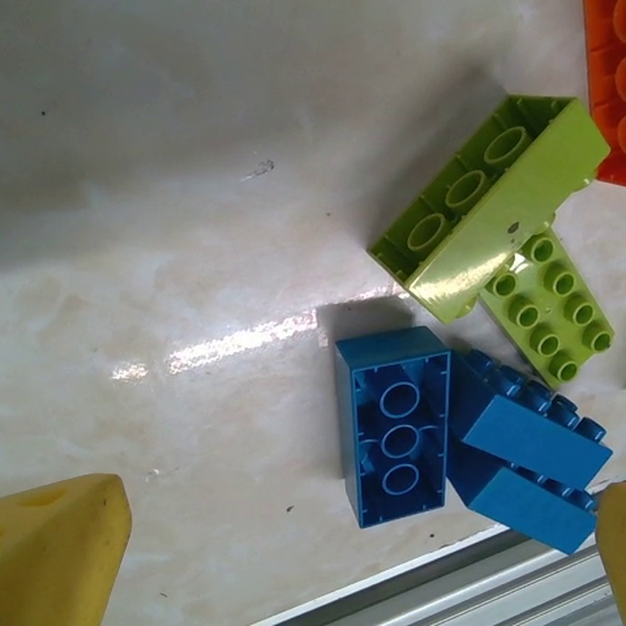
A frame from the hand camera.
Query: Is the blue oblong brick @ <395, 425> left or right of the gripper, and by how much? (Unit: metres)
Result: right: 0.010 m
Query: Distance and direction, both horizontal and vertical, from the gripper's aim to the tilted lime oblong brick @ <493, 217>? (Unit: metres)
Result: right: 0.033 m; up: 0.037 m
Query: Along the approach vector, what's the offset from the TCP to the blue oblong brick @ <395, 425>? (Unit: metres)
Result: 0.061 m
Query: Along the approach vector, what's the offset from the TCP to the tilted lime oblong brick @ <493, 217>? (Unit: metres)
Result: 0.060 m
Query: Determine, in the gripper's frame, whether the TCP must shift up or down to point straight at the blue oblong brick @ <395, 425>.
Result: down
